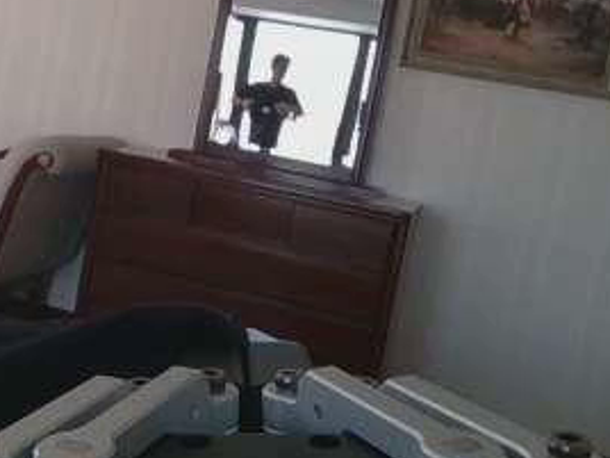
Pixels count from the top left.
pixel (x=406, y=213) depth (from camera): 303 centimetres.
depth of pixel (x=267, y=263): 311 centimetres.
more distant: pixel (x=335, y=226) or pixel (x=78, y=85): Pixel (x=78, y=85).
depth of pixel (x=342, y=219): 306 centimetres.
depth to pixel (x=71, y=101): 371 centimetres.
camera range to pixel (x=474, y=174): 344 centimetres.
